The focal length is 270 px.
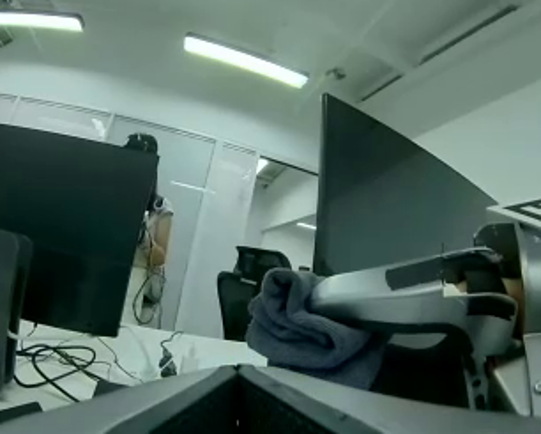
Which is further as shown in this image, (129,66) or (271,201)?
(271,201)

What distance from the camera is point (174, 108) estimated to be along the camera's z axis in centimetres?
269.6

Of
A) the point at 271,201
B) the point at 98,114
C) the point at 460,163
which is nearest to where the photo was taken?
the point at 460,163

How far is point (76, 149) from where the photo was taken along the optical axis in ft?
1.42

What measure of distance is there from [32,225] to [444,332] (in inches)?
22.99

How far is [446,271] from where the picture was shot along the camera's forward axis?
0.13m

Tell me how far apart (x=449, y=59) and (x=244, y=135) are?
230.2 centimetres

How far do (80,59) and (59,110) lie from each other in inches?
27.16

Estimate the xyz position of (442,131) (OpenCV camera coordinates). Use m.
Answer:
(1.488, -0.735, 2.115)

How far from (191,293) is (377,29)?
334.4 centimetres

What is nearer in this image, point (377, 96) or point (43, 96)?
point (43, 96)

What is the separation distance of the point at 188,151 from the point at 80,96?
1.37 meters

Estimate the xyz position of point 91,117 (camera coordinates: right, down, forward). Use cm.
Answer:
(-184.9, -108.8, 235.5)

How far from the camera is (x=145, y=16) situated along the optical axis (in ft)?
8.29

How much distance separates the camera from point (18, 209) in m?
0.37

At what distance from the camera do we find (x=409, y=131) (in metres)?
2.71

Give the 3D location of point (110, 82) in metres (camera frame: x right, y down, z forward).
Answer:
(-1.705, -1.526, 2.465)

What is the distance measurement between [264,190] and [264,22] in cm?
208.1

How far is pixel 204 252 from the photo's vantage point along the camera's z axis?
2.60m

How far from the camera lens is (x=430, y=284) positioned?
121 millimetres

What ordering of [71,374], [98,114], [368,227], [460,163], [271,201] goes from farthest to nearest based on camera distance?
1. [271,201]
2. [98,114]
3. [460,163]
4. [71,374]
5. [368,227]

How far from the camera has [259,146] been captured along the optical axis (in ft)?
9.82

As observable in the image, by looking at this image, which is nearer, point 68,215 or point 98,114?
point 68,215
